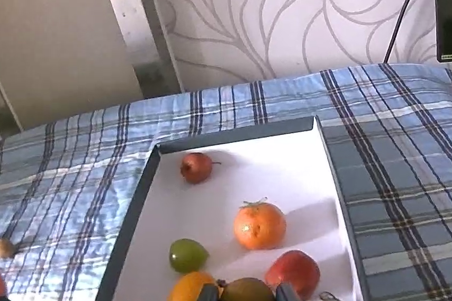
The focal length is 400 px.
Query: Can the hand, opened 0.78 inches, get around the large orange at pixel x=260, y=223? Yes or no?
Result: No.
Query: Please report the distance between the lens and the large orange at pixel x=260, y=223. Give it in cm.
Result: 29.5 centimeters.
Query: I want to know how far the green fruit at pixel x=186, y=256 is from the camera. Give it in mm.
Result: 298 millimeters.
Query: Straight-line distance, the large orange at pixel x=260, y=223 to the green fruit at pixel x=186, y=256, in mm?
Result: 62 millimeters.
